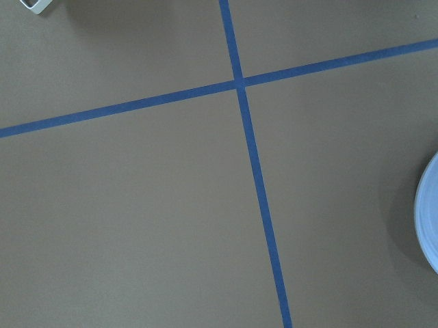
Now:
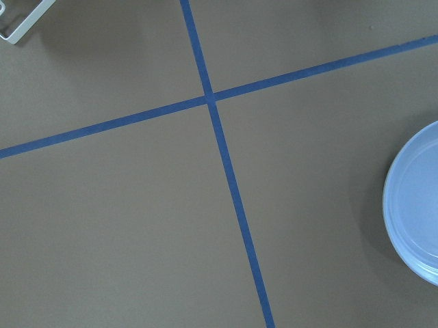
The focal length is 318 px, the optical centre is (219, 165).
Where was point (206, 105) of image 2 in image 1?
[235, 90]
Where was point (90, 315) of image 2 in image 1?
[104, 298]
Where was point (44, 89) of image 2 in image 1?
[67, 64]
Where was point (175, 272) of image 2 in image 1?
[192, 261]
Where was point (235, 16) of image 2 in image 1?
out of view
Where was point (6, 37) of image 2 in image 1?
[30, 6]
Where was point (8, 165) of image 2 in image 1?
[27, 141]
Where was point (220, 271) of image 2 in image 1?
[238, 263]
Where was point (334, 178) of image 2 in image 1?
[364, 175]
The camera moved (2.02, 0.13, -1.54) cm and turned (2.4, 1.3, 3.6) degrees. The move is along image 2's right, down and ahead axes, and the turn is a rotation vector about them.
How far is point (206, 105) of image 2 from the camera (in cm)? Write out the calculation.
In image 1: (235, 90)
Lens distortion: small
With the camera's turn undone = (235, 90) rotated by (-2.4, -1.3, -3.6) degrees = (223, 103)
Shift in x = 223 - 206 = 17 px
Pixels from centre = 223 - 219 = 4 px
Depth = (focal length · move right - pixels from centre · move ahead) / shift = (318 · 2.02 - 4 · (-1.54)) / 17 = (642.36 - (-6.16)) / 17 = 648.52 / 17 = 38.1 cm
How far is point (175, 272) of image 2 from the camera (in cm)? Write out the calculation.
In image 1: (192, 261)
Lens distortion: small
With the camera's turn undone = (192, 261) rotated by (-2.4, -1.3, -3.6) degrees = (191, 278)
Shift in x = 191 - 175 = 16 px
Pixels from centre = 191 - 219 = -28 px
Depth = (focal length · move right - pixels from centre · move ahead) / shift = (318 · 2.02 - (-28) · (-1.54)) / 16 = (642.36 - 43.12) / 16 = 599.24 / 16 = 37.5 cm
